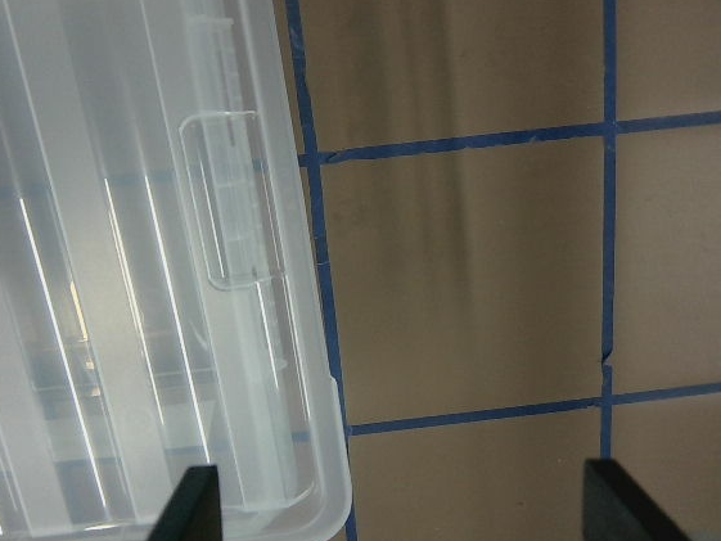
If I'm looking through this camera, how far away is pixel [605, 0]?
45.1 cm.
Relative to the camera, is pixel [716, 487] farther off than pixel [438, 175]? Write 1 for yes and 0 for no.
1
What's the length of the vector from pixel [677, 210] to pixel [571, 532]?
31.7 cm.
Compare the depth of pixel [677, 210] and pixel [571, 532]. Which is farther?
Pixel [571, 532].
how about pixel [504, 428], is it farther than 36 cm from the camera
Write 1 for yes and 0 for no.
1
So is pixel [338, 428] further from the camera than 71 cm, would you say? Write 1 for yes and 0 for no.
0
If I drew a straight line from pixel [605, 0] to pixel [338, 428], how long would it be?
37.2 cm.
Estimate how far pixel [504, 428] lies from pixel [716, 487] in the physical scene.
22.2 cm.
